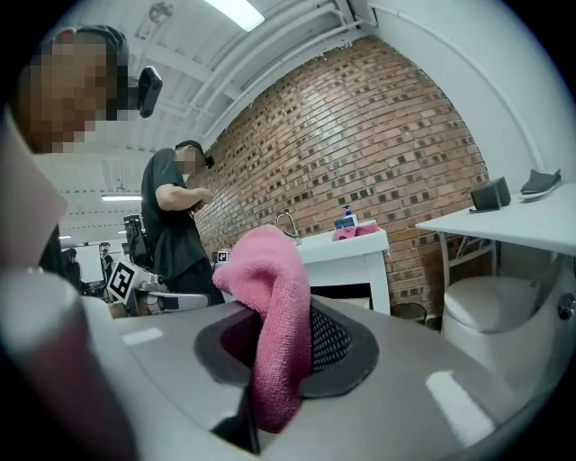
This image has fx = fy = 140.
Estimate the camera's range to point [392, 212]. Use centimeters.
About 67.4 centimeters.
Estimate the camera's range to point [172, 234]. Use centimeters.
About 49.2 centimeters.
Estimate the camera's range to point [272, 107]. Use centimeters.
About 107.4 centimeters.
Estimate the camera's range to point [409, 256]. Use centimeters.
About 63.4 centimeters.
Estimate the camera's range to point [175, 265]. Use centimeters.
About 46.6 centimeters.
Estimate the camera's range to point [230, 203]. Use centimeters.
About 148.6 centimeters.
